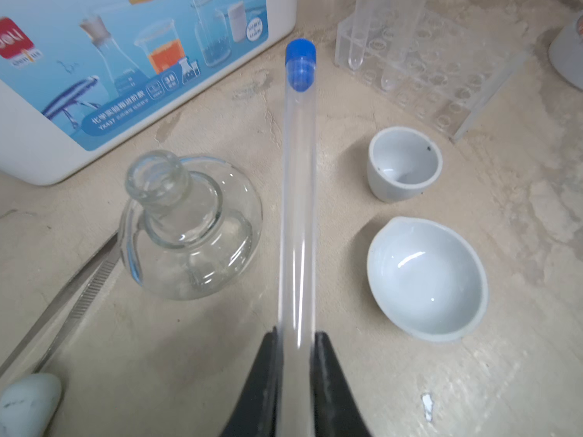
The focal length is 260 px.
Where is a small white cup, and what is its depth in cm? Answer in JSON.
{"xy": [405, 162], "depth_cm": 18.8}
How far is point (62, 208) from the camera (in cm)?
20.0
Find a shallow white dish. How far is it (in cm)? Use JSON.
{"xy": [427, 275], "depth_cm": 16.0}
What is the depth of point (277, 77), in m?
0.25
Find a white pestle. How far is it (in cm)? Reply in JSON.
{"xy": [27, 406], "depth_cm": 13.0}
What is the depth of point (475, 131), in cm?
21.8
